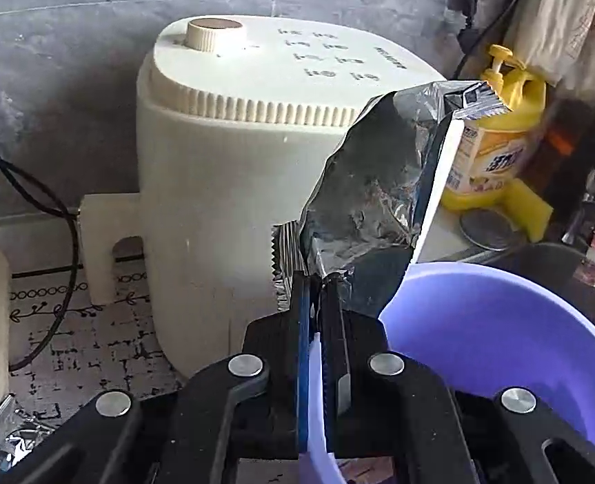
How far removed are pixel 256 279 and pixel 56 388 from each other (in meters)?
0.223

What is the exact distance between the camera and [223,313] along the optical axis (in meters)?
0.262

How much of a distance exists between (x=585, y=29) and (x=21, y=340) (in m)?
0.761

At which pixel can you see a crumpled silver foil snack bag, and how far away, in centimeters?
(378, 175), 12.4 centimeters

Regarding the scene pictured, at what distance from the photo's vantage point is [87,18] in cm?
29.2

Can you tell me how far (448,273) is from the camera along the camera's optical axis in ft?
0.813

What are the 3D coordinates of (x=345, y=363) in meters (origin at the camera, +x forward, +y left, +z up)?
(0.086, -0.010, -0.026)

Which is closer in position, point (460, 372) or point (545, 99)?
point (460, 372)

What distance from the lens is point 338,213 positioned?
13.0 centimetres

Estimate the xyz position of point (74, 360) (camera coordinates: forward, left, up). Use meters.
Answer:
(0.335, 0.199, -0.113)

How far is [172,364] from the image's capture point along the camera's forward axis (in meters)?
0.339

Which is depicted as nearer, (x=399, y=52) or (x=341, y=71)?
(x=341, y=71)

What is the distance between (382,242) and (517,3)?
52.4 centimetres

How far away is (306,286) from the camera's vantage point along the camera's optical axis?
0.117 m

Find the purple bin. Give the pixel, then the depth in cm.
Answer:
(585, 342), 21.7 cm

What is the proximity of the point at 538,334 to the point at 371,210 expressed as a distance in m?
0.197

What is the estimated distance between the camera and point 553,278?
56.1 centimetres

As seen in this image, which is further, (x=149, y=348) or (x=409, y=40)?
(x=409, y=40)

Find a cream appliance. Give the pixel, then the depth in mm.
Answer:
(228, 161), 194 mm

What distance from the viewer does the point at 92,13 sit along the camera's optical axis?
0.291m
